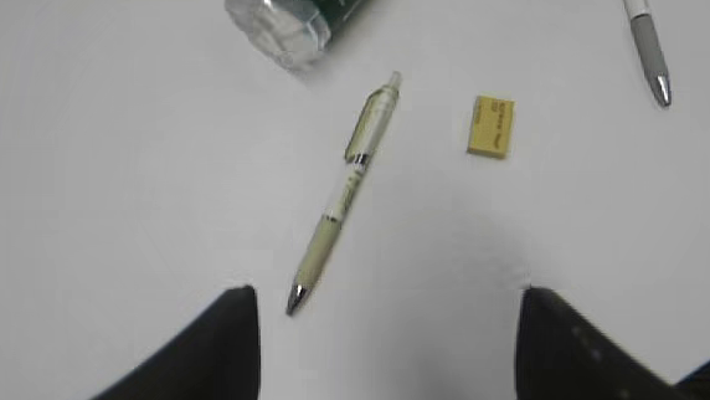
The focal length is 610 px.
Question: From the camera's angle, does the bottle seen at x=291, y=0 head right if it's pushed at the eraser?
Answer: yes

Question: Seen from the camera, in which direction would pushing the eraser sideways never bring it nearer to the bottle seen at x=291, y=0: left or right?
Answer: right

